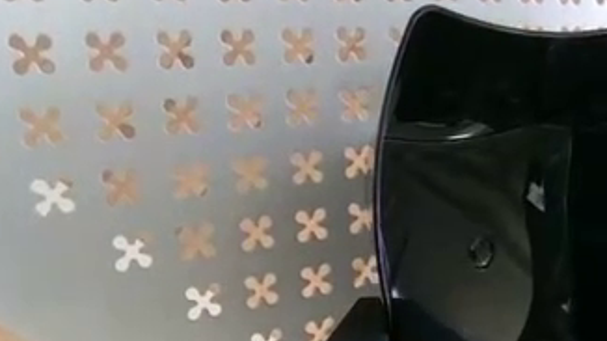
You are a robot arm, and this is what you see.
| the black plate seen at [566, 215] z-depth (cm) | 14.0 |
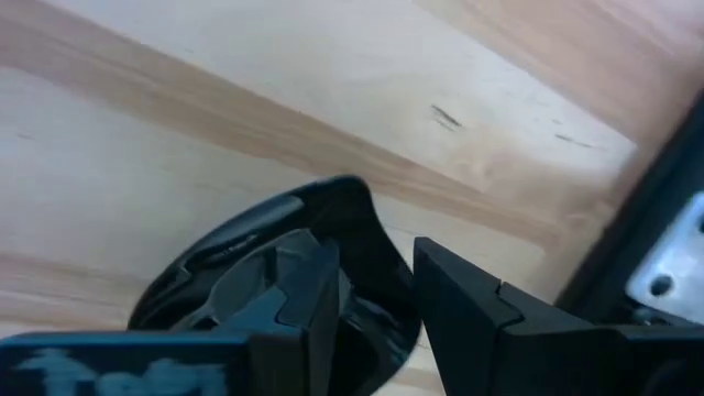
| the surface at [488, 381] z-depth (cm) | 6.3 |
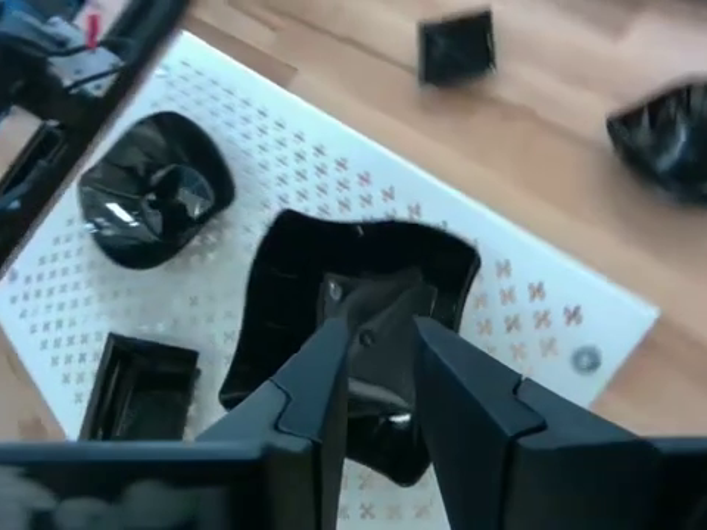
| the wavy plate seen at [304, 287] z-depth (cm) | 20.8 |
